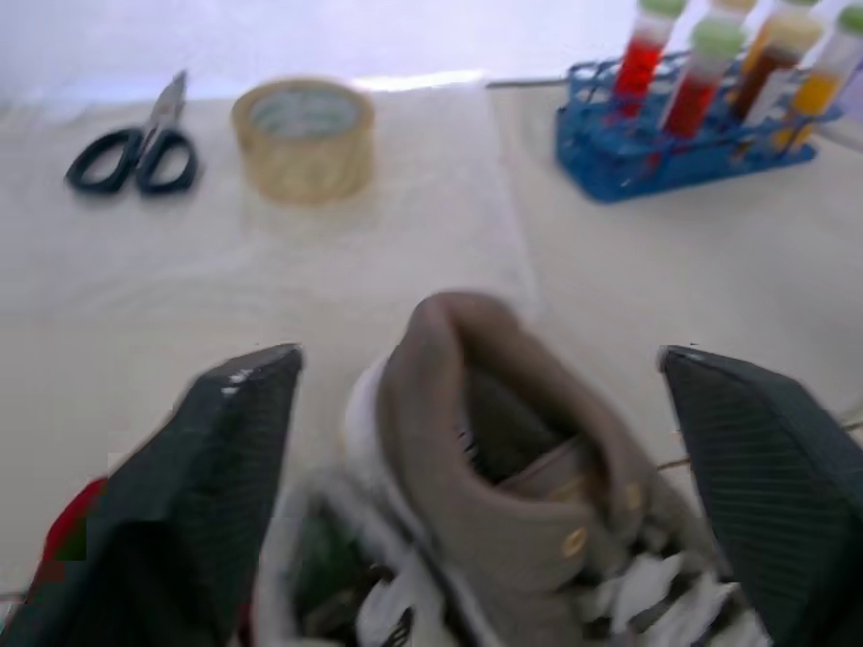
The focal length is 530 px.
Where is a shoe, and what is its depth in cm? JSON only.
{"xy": [561, 542], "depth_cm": 15.4}
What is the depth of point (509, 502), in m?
0.16
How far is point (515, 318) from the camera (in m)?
0.19
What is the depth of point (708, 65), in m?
0.36
